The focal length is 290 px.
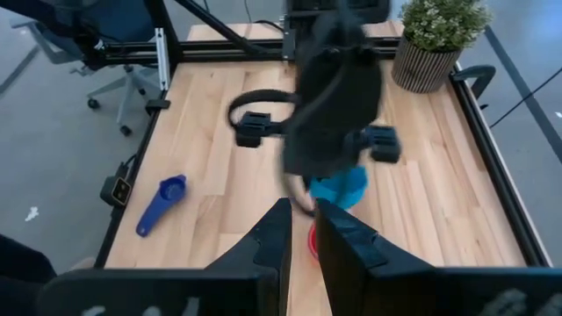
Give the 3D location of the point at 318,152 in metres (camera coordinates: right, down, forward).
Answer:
(0.035, -0.006, 0.247)

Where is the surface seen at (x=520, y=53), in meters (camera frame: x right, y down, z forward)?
(1.819, -0.800, 2.109)

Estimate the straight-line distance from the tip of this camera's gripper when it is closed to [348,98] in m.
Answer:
0.118

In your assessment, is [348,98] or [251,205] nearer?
[348,98]

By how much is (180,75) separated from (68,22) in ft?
0.964

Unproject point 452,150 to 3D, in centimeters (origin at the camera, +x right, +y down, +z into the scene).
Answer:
(37.0, -1.9, 59.7)

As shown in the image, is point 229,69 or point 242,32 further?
point 242,32

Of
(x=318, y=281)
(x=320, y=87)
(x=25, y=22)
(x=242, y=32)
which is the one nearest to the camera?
(x=320, y=87)

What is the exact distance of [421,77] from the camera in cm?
65.8

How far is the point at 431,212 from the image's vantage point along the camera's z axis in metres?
0.525

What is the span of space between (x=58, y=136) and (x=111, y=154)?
432mm

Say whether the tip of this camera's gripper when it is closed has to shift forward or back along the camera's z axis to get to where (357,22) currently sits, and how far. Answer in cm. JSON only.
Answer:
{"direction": "forward", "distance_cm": 7.1}

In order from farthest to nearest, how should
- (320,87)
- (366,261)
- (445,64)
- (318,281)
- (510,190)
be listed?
(445,64) → (510,190) → (318,281) → (320,87) → (366,261)

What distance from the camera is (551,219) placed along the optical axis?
54.72 inches

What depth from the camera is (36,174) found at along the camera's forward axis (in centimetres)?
162.5

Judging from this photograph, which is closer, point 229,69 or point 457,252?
point 457,252

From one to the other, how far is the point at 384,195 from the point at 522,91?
6.649ft

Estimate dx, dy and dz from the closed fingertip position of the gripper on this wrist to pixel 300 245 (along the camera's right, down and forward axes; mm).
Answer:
(30, 134, 396)

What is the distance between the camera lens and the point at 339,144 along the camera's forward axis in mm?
242

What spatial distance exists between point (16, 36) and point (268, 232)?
3.437 meters

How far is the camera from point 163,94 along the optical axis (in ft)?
2.427

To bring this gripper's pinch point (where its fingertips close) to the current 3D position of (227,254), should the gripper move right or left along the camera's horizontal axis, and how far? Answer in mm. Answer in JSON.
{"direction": "left", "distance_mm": 22}

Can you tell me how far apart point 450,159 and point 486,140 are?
0.294 ft

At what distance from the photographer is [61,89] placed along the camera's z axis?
2018 mm

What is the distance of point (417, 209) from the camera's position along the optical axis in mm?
529

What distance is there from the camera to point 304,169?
264 millimetres

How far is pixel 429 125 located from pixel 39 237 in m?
1.784
